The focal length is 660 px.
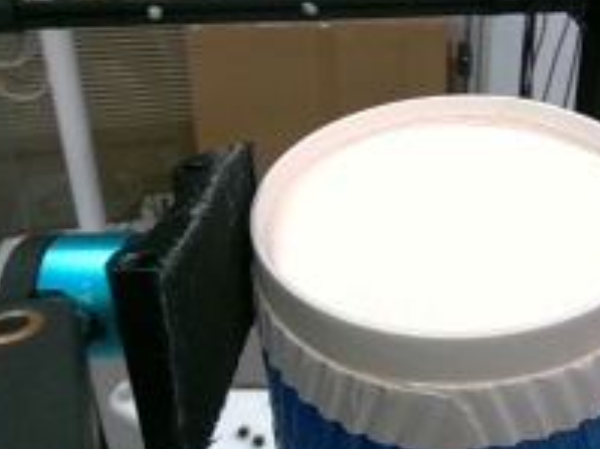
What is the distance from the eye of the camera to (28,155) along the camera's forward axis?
249.0 cm

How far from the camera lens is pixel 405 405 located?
75mm

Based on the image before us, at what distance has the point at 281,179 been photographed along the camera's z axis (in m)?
0.102

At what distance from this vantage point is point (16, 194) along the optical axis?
252.8 cm

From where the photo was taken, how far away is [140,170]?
2.491m

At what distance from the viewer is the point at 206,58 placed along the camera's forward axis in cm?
176.4

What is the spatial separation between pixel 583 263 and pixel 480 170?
0.025m

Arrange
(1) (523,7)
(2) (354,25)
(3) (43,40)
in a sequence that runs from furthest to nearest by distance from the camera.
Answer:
1. (3) (43,40)
2. (2) (354,25)
3. (1) (523,7)

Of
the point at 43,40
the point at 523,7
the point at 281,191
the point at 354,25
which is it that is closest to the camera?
the point at 281,191

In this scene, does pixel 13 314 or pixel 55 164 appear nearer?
pixel 13 314

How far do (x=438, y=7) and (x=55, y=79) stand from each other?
4.113 feet

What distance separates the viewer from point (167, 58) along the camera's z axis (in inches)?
93.31

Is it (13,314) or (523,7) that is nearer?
(13,314)

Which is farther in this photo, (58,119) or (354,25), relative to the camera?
(58,119)

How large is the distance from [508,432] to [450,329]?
0.014m

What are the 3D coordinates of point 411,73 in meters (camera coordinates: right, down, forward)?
(0.320, -0.429, 1.840)

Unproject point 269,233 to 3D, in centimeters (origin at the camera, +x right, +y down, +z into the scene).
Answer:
(-0.4, 0.1, 9.3)

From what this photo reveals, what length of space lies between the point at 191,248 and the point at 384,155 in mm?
39

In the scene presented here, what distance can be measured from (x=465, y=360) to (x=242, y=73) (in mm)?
1771

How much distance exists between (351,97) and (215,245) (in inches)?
70.25

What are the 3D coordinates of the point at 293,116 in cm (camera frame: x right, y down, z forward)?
(-0.9, -29.9, 183.5)

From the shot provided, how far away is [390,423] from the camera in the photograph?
7.7 centimetres

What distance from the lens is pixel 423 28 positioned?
180.0cm
